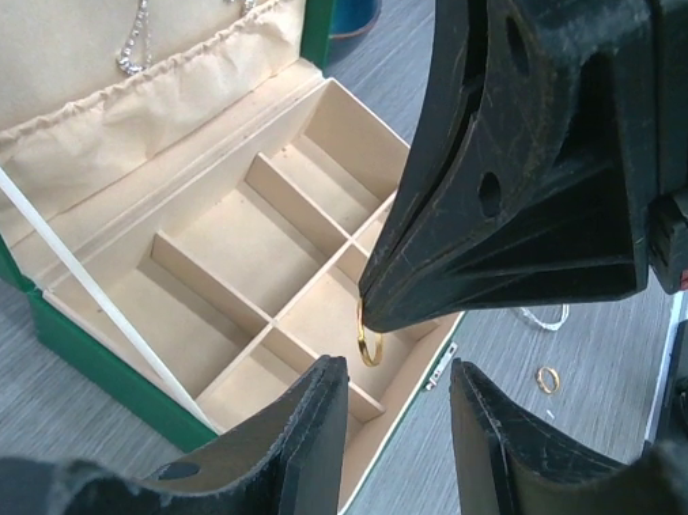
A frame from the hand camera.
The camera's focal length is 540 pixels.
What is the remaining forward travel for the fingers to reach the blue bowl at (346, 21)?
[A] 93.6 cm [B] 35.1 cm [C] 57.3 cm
B
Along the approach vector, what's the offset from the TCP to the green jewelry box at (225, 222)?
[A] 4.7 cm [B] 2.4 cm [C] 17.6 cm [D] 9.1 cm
C
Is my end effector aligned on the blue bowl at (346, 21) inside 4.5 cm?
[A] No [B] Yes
A
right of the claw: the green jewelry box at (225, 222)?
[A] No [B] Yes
A
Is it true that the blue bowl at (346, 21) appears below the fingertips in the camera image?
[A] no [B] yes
A
